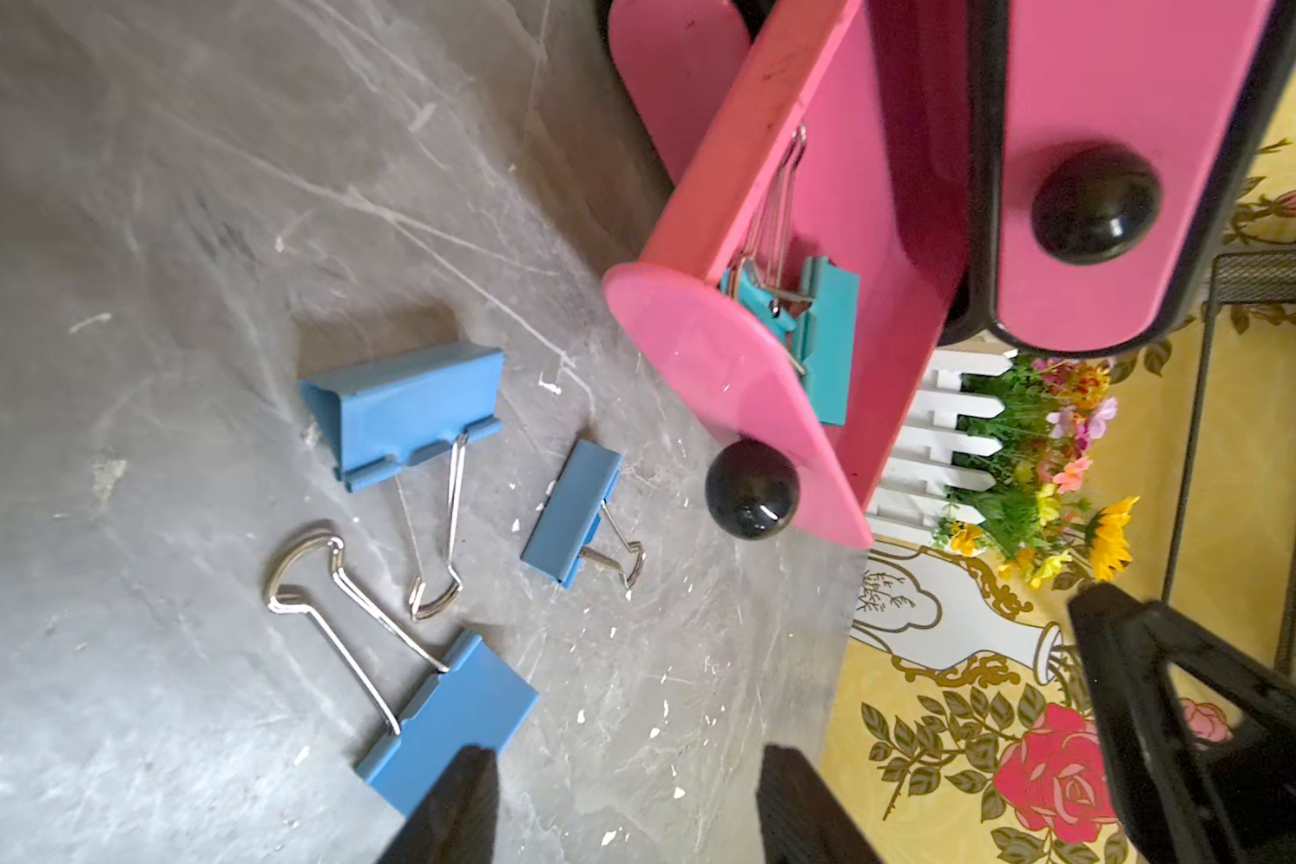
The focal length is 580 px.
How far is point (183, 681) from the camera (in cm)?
13.5
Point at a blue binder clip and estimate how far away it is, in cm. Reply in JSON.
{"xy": [560, 544], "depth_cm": 21.9}
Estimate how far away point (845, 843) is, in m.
0.072
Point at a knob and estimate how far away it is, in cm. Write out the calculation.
Position in the image: (1098, 196)
Endpoints: (1061, 165), (1131, 246)
Apparent span = sqrt((1131 - 1061)^2 + (246 - 165)^2) = 107 px
True span ≈ 3.0 cm
Distance = focal length * true span / apparent span = 580 * 3.0 / 107 = 16.3 cm
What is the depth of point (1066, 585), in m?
0.655
